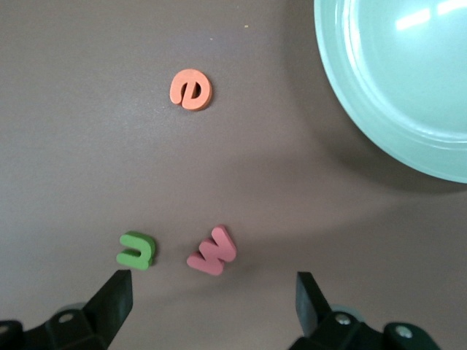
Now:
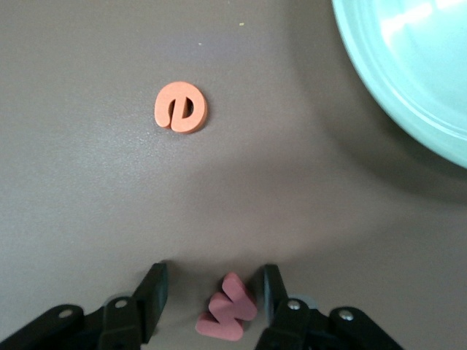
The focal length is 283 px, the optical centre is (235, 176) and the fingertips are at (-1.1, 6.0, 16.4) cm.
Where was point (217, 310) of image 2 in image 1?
[205, 251]
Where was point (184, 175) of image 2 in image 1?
[189, 143]
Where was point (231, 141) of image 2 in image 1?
[228, 121]
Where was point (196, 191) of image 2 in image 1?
[197, 157]
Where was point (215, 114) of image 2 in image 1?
[217, 98]
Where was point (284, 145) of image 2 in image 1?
[270, 128]
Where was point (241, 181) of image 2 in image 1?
[233, 153]
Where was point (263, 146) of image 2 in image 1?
[253, 128]
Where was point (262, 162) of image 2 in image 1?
[251, 140]
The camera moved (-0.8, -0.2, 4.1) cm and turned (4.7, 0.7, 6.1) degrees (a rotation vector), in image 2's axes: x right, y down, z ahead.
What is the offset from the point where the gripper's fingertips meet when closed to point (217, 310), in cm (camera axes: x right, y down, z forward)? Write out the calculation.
Match in image 1: (205, 251)
Lens distortion: small
Corrected for the turn = (205, 251) rotated by (-4.7, -0.7, -6.1) degrees = (210, 280)
Shift in y = 280 - 310 = -30 px
Pixels from centre = 280 - 176 = 104 px
Depth = (focal length · move down - pixels from centre · move ahead) / shift = (283 · (-0.2) - 104 · 4.1) / (-30) = (-56.6 - 426.4) / (-30) = -483 / (-30) = 16.1 cm
Right of the camera = (x - centre x) · depth / focal length = (217 - 235) · 16.1 / 283 = -1.0 cm
Down from the camera = (y - centre y) · depth / focal length = (310 - 176) · 16.1 / 283 = 7.6 cm
From the fingertips = (right, down, depth) - fingertips = (-1.0, 7.6, 16.1) - (-1.1, 6.0, 16.4) = (0.1, 1.6, -0.3) cm
Between the fingers? maybe
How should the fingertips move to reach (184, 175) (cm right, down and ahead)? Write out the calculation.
Match in image 1: (189, 143)
Lens distortion: small
Corrected for the turn = (189, 143) rotated by (-4.7, -0.7, -6.1) degrees = (184, 172)
Shift in y = 172 - 175 = -3 px, too small to triangulate
Depth ≈ 15.2 cm
Right of the camera = (x - centre x) · depth / focal length = (184 - 235) · 15.2 / 283 = -2.7 cm
Down from the camera = (y - centre y) · depth / focal length = (175 - 176) · 15.2 / 283 = -0.1 cm
From the fingertips = (right, down, depth) - fingertips = (-2.7, -0.1, 15.2) - (-1.1, 6.0, 16.4) = (-1.6, -6.1, -1.2) cm
Between the fingers? no
